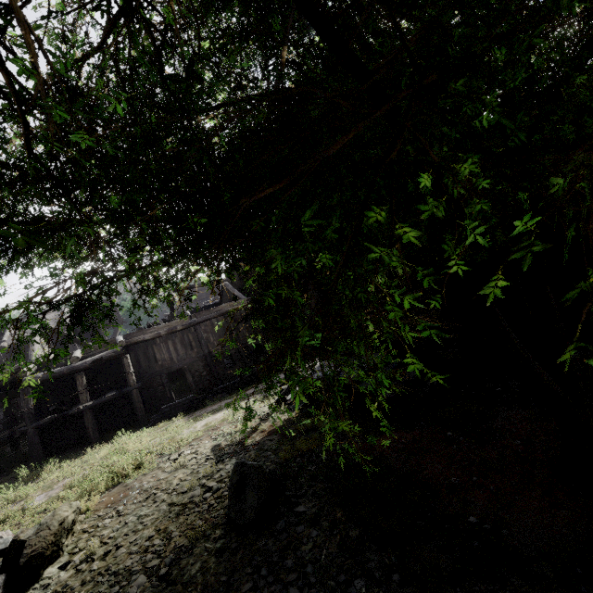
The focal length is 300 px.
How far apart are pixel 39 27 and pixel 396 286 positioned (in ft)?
33.0

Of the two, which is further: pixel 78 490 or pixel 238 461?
pixel 78 490

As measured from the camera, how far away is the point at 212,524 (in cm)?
584

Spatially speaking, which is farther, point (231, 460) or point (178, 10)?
point (231, 460)

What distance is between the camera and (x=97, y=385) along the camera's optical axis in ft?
59.3

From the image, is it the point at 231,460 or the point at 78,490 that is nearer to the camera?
the point at 231,460

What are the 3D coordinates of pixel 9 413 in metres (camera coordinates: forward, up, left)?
(19.25, -7.61, 18.62)

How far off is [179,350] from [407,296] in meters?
21.9

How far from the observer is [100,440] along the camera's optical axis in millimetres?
16094

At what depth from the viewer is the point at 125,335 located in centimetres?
1936

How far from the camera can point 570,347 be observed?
84 centimetres

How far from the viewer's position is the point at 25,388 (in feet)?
48.9

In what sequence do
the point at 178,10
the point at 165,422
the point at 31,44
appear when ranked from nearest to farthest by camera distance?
the point at 31,44 → the point at 178,10 → the point at 165,422

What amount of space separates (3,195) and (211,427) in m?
12.3

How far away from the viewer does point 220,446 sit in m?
9.80

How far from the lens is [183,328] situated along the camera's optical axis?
21172mm

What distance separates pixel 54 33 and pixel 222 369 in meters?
20.7

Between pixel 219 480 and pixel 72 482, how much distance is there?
6.35 meters

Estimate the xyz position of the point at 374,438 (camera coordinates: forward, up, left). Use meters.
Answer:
(2.68, -1.28, -0.71)

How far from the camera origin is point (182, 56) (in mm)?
1090

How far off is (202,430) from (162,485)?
403cm

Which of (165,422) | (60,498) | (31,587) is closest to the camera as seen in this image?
(31,587)

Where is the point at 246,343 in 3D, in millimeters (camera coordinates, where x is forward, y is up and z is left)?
(23031, -3635, 3923)
